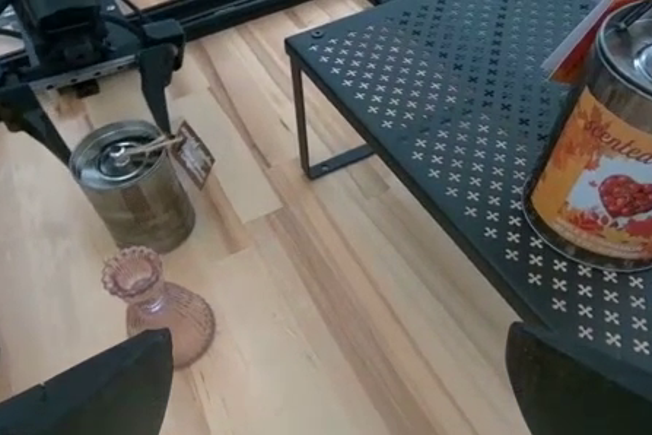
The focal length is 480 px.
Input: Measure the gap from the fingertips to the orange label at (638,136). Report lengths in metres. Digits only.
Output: 0.146
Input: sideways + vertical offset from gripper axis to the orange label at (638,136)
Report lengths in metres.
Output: right by 0.114, up by 0.038
